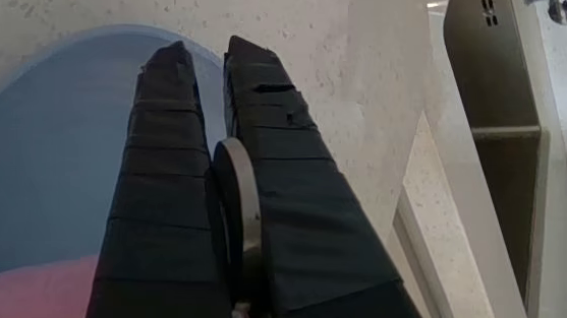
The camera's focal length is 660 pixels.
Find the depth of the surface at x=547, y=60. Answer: 1.157 m
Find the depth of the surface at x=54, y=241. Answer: 0.200 m
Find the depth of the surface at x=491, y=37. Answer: 1.036 m
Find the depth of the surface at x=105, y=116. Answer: 0.220 m
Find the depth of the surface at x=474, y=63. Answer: 1.077 m
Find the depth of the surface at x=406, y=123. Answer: 0.488 m
